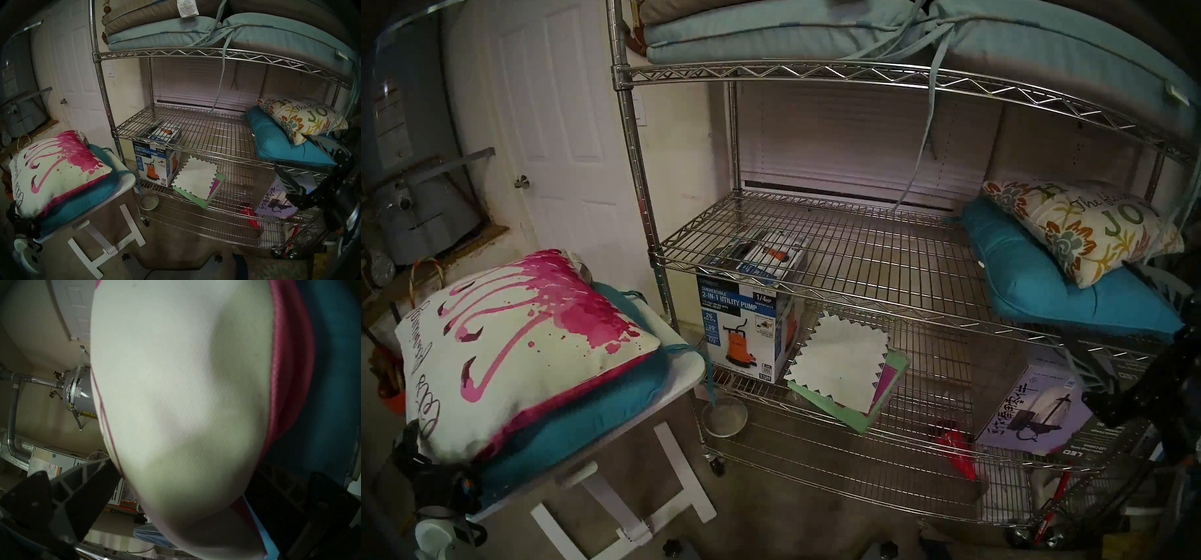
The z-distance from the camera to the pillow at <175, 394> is 4.5 cm.
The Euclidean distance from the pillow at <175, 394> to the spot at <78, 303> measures 159.3 cm.
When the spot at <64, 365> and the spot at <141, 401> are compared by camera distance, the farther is the spot at <64, 365>.
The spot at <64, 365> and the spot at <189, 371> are 258.0 cm apart.
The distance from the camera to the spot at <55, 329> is 121.0 cm.
